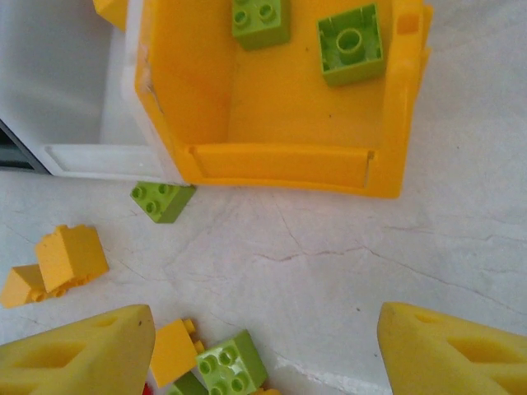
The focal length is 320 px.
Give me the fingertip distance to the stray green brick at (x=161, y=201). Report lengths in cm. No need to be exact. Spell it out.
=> fifteen centimetres
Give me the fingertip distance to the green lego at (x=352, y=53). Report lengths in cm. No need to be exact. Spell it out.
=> fourteen centimetres
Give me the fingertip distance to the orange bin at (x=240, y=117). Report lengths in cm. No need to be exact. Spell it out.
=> fifteen centimetres
